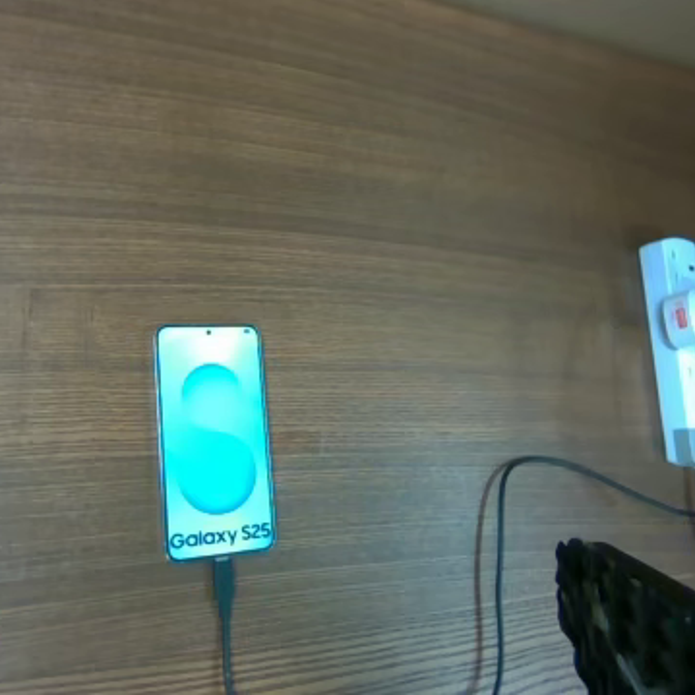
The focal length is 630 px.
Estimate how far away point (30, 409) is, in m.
0.37
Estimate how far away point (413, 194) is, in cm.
50.0
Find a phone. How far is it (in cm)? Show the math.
Location: (210, 355)
Edges: (204, 327), (222, 554)
Apparent size = √((222 - 204)² + (554 - 327)²) = 228 px
Physical size ≈ 14.3 cm
Distance = focal length × physical size / apparent size = 630 × 14.3 / 228 = 39.5 cm
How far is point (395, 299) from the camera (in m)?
0.47
